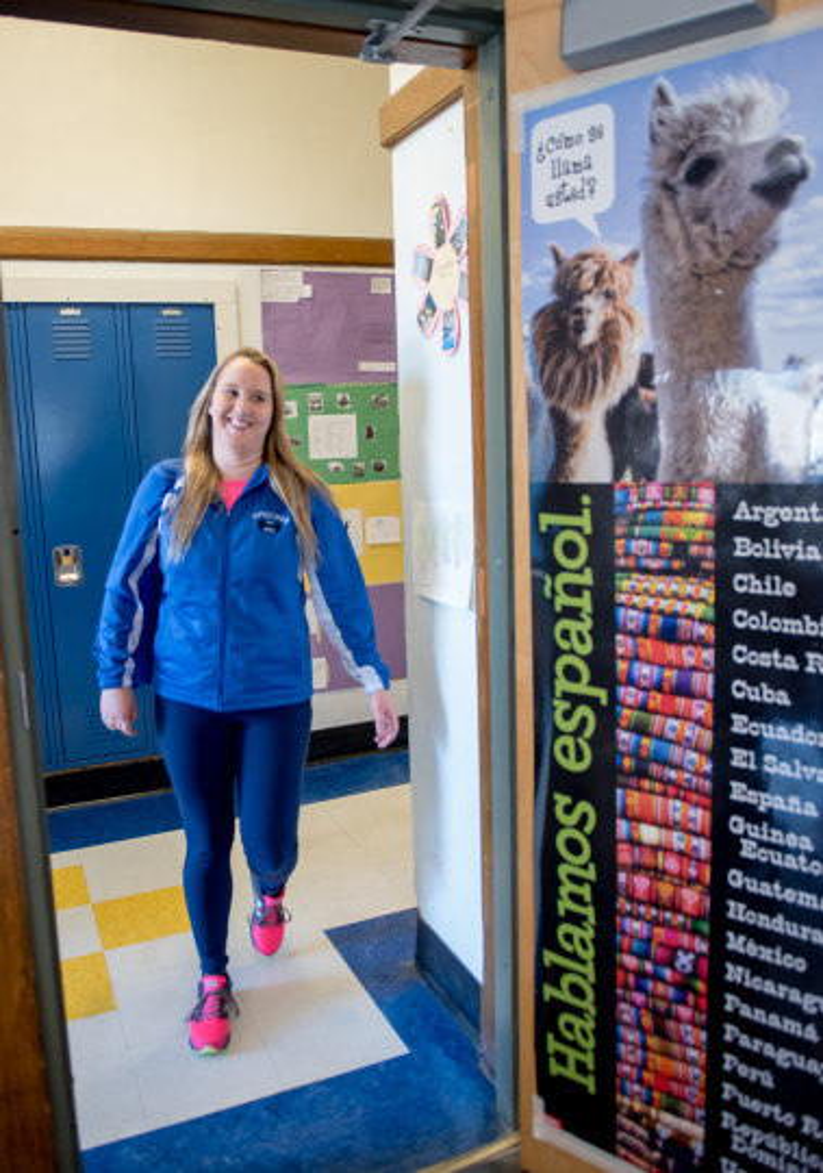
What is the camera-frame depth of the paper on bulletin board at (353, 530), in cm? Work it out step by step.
Edges: (344, 510), (361, 556)
Real size across the view ≈ 21.1 cm
Size in the image = sqrt((361 - 344)^2 + (556 - 510)^2) = 49 px
Focal length ≈ 990 px
Depth = focal length * real size / size in the image = 990 * 21.1 / 49 = 426.3 cm
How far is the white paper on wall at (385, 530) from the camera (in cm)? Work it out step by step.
Edges: (364, 530), (401, 530)
Real size across the view ≈ 15.9 cm
Size in the image = 401 - 364 = 37 px
Depth = focal length * real size / size in the image = 990 * 15.9 / 37 = 425.4 cm
